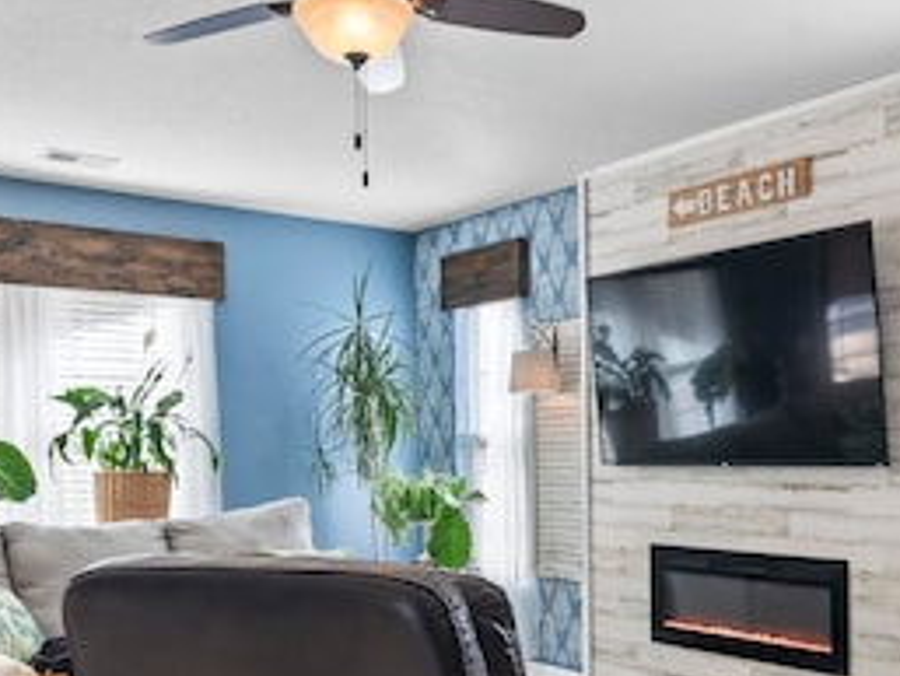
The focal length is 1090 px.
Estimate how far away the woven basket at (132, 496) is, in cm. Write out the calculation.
Edges: (92, 496), (172, 496)
Real size ≈ 35.2 cm
Size in pixels = 172 - 92 = 80 px
Distance from the camera = focal length × real size / size in pixels = 1090 × 35.2 / 80 = 479.6 cm
